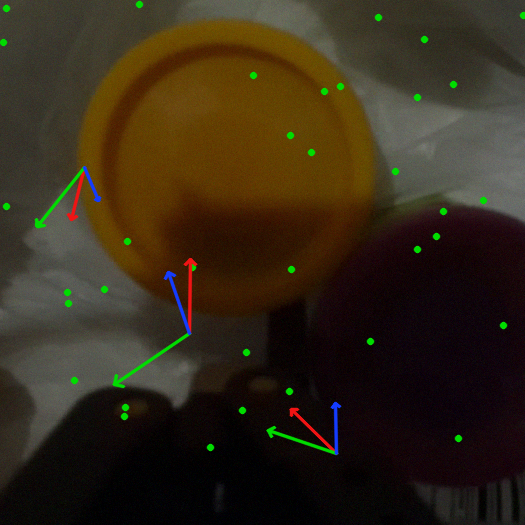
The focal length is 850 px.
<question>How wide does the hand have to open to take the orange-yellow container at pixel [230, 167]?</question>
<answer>approximately 50 mm</answer>
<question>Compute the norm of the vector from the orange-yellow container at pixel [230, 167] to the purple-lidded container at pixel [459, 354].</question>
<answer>approximately 51 mm</answer>
